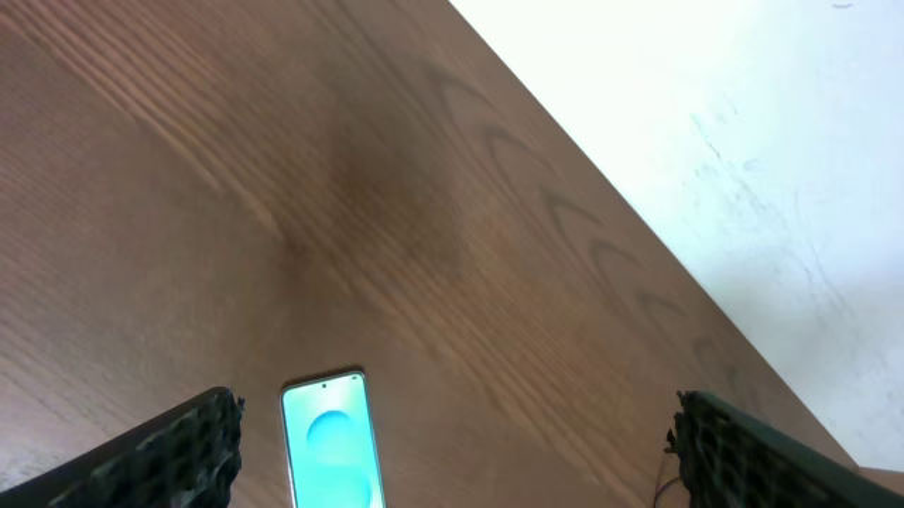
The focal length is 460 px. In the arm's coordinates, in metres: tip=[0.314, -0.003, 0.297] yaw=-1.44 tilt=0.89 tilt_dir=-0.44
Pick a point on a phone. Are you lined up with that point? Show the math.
Phone: at (331, 443)
Spot straight below the gripper: (227, 382)
Error right in the picture: about 0.080 m
Error up in the picture: about -0.047 m
Picture right, in the arm's axes = (cos(yaw), sin(yaw)) = (cos(-1.44), sin(-1.44)) = (0.130, -0.991)
Picture up, in the arm's axes = (-sin(yaw), cos(yaw)) = (0.991, 0.130)
Move = error right * picture right + error up * picture up = 0.080 * (0.130, -0.991) + (-0.047) * (0.991, 0.130) = (-0.036, -0.085) m
Target = tip + move = (0.314, -0.003) + (-0.036, -0.085) = (0.278, -0.088) m
Distance to move = sqrt((-0.036)^2 + (-0.085)^2) = 0.092 m
Lined up (within 0.02 m)? 0.092 >= 0.02, so no
